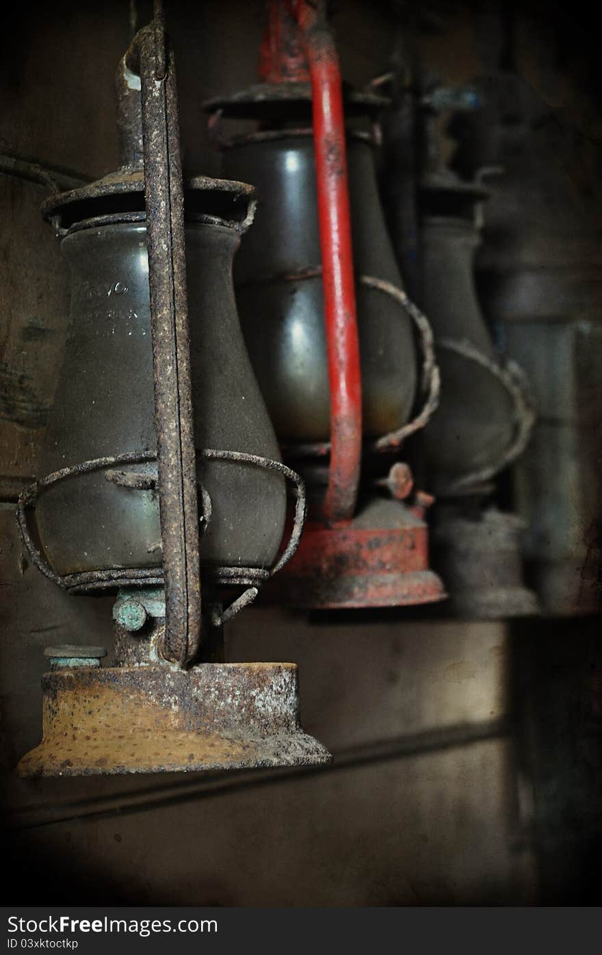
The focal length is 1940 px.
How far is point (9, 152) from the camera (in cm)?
108.0
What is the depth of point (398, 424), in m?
1.171
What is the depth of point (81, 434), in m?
0.949
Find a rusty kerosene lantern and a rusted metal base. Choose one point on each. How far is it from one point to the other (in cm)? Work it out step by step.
Rusty kerosene lantern: pixel (161, 468), depth ~ 90.7 cm
Rusted metal base: pixel (172, 720), depth ~ 92.5 cm
Difference in the image plane ~ 12.0 cm
Depth difference = 92.5 - 90.7 = 1.8 cm
Distance = sqrt(difference in the image plane**2 + depth difference**2) = sqrt(12.0**2 + 1.8**2) = 12.1 cm
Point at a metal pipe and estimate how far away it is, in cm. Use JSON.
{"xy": [168, 343], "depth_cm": 91.3}
